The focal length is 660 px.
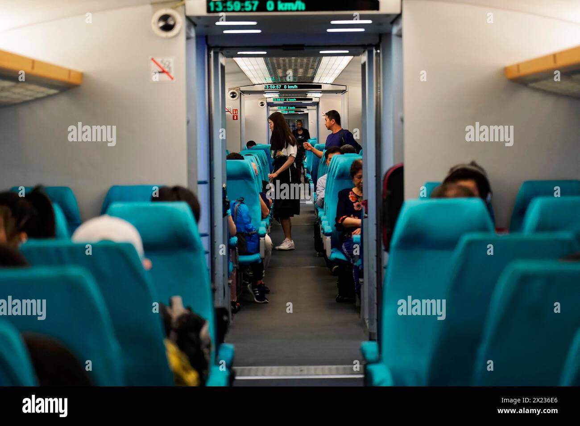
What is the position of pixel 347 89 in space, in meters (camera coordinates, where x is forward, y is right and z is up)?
(14.37, 1.26, 2.69)

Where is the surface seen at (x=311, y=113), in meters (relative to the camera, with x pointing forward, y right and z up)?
(21.70, 0.70, 3.28)

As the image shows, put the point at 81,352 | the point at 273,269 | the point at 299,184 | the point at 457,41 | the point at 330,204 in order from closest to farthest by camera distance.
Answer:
the point at 81,352
the point at 457,41
the point at 330,204
the point at 273,269
the point at 299,184

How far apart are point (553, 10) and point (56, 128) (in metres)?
3.50

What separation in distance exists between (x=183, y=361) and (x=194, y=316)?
167 millimetres

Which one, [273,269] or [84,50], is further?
[273,269]

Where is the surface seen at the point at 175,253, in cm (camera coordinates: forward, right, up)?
(276, -48, -17)

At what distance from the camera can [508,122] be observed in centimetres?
445

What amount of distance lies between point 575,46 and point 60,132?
346 centimetres

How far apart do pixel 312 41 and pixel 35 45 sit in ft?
6.66

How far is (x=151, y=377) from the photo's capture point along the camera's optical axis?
210cm

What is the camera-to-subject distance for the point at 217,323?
9.80 feet

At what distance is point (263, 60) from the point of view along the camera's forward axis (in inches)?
401

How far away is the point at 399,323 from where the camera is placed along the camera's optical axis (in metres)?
2.77

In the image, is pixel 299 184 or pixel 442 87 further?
pixel 299 184

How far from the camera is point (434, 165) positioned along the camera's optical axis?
4.41 m

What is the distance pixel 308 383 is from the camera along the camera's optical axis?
4301 millimetres

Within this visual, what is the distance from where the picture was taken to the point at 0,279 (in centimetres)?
149

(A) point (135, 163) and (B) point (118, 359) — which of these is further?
(A) point (135, 163)

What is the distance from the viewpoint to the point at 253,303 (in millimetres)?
6910

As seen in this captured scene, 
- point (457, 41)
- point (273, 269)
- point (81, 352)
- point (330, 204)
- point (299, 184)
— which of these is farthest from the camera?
point (299, 184)

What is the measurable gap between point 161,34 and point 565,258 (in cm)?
331
